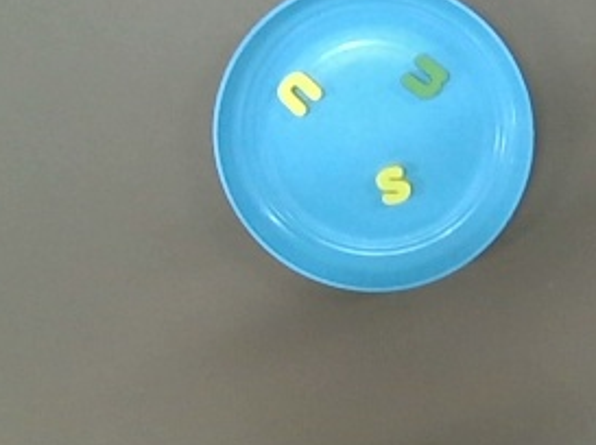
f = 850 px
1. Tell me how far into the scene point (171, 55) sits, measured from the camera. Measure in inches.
21.4
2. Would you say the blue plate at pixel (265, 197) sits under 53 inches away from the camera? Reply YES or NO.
YES
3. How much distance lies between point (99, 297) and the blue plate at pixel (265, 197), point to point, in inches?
5.6
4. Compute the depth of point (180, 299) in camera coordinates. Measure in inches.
23.2
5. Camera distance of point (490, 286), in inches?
22.0
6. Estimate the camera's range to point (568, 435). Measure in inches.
22.8
